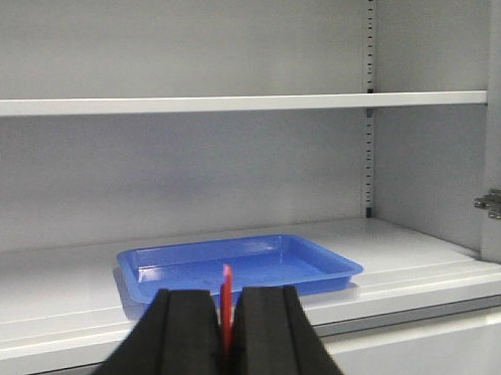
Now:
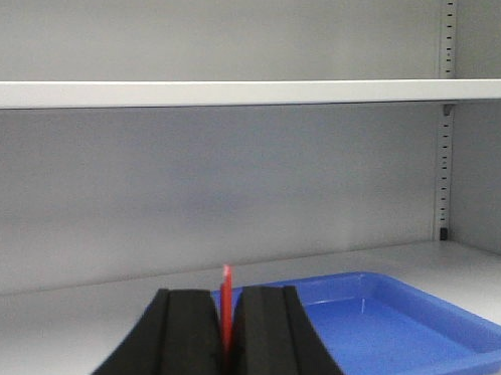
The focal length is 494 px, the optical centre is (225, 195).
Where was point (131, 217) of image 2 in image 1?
[115, 195]
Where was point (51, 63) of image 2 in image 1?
[54, 79]
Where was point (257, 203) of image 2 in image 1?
[214, 186]
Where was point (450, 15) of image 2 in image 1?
[370, 37]
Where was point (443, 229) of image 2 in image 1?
[368, 209]
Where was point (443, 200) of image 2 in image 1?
[368, 185]
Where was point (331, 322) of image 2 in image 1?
[251, 266]
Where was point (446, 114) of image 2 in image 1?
[368, 116]
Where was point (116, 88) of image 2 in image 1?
[88, 103]
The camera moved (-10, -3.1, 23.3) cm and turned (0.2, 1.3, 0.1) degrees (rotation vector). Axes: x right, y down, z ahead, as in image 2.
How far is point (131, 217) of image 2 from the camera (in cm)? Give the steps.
In image 1: (115, 195)
Lens distortion: small
Corrected for the turn = (115, 195) rotated by (-0.2, -1.3, -0.1) degrees = (103, 197)
Parallax in x = 103 - 131 = -28 px
Pixels from centre = 103 - 225 = -122 px
Depth = (focal length * move right - pixels from centre * move ahead) / parallax = (494 * (-10) - (-122) * 23.3) / (-28) = (-4940 - (-2842.6)) / (-28) = -2097.4 / (-28) = 74.9 cm
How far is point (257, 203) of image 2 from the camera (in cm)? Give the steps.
In image 1: (214, 186)
Lens distortion: small
Corrected for the turn = (214, 186) rotated by (-0.2, -1.3, -0.1) degrees = (203, 188)
Parallax in x = 203 - 257 = -54 px
Pixels from centre = 203 - 225 = -22 px
Depth = (focal length * move right - pixels from centre * move ahead) / parallax = (494 * (-10) - (-22) * 23.3) / (-54) = (-4940 - (-512.6)) / (-54) = -4427.4 / (-54) = 82.0 cm
